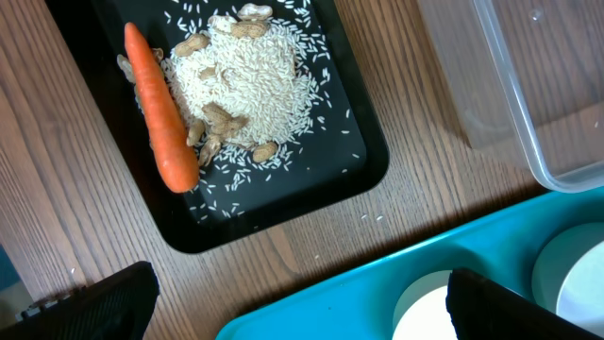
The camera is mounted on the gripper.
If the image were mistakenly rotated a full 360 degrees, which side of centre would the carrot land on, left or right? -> left
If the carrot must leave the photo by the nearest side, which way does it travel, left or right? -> left
